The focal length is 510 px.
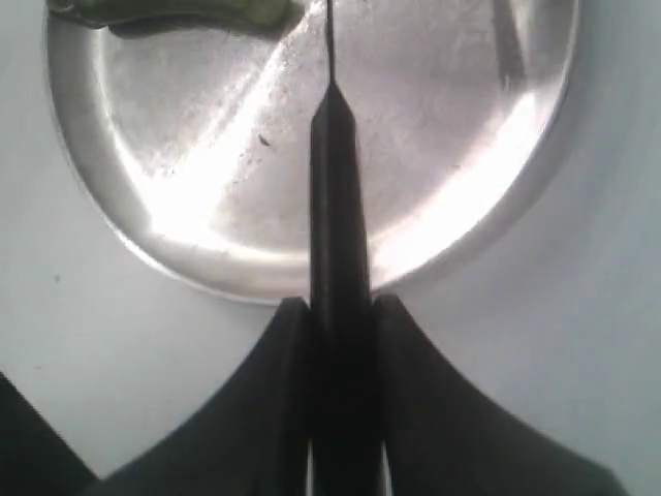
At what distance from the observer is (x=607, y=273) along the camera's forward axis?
20.6 cm

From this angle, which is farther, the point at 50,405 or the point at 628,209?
the point at 50,405

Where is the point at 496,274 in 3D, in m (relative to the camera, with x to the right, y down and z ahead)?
(0.072, 0.020, 0.220)

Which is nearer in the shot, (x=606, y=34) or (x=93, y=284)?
(x=606, y=34)

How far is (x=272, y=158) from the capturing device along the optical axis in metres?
0.253

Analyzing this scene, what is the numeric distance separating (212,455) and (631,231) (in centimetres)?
19.5

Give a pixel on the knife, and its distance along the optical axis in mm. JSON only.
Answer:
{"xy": [336, 186], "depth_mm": 124}

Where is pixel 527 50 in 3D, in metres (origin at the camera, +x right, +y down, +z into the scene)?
(0.083, -0.075, 0.216)

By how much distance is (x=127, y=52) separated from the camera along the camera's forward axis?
0.922ft

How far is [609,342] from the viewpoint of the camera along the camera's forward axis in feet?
0.675

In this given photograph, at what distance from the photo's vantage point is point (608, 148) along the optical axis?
20.7 centimetres

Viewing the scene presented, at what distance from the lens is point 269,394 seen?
8.0cm

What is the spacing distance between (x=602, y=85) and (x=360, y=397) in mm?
172

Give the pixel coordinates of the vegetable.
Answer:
[186, 11]

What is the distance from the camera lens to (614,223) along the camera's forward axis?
206mm

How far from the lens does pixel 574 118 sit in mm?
210

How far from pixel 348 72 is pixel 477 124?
64mm

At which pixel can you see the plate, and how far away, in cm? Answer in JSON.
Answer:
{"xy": [208, 155], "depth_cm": 26.4}

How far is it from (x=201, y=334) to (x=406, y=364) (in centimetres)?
19.9

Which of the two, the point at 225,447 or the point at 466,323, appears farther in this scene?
the point at 466,323
